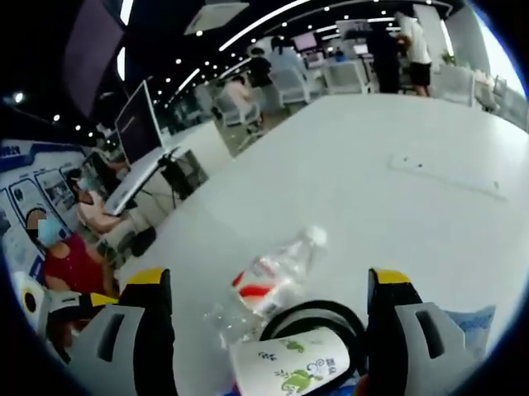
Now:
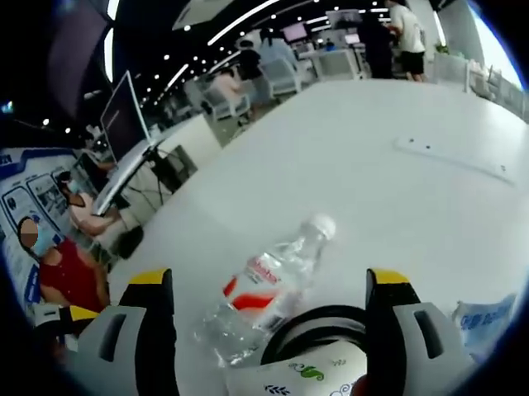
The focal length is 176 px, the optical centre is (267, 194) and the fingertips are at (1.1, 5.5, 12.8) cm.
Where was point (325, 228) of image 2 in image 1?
[316, 237]
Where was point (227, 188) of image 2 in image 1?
[237, 198]
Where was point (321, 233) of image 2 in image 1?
[312, 241]
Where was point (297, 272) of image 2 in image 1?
[292, 270]
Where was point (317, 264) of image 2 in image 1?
[310, 266]
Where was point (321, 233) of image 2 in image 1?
[313, 241]
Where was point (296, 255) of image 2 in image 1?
[291, 257]
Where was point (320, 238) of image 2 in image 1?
[312, 244]
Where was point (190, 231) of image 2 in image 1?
[201, 235]
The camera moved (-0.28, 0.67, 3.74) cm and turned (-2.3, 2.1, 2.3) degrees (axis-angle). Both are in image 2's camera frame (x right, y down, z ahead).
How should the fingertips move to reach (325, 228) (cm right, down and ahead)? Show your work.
Match in image 1: (316, 237)
Lens distortion: small
Without the rotation = (316, 237) rotated by (2.3, -2.1, -2.3) degrees = (310, 227)
Disparity in x = 310 - 325 = -15 px
Pixels from centre = 310 - 267 = 43 px
Depth = (focal length · move right - pixels from centre · move ahead) / disparity = (176 · (-0.28) - 43 · 3.74) / (-15) = (-49.28 - 160.82) / (-15) = -210.1 / (-15) = 14.0 cm
Right of the camera ≈ 4.8 cm
Down from the camera ≈ 2.8 cm
From the fingertips = (right, down, depth) - fingertips = (4.8, 2.8, 14.0) - (1.1, 5.5, 12.8) = (3.7, -2.7, 1.2) cm
Between the fingers? no
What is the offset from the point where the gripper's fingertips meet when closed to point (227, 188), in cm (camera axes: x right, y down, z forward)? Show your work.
Match in image 1: (237, 198)
Lens distortion: small
Without the rotation = (237, 198) rotated by (2.3, -2.1, -2.3) degrees = (230, 192)
Disparity in y = 192 - 188 = 4 px, too small to triangulate
Depth by eye ≈ 32.7 cm
Right of the camera ≈ -7.6 cm
Down from the camera ≈ -1.2 cm
From the fingertips = (right, down, depth) - fingertips = (-7.6, -1.2, 32.7) - (1.1, 5.5, 12.8) = (-8.7, -6.7, 19.9) cm
Between the fingers? no
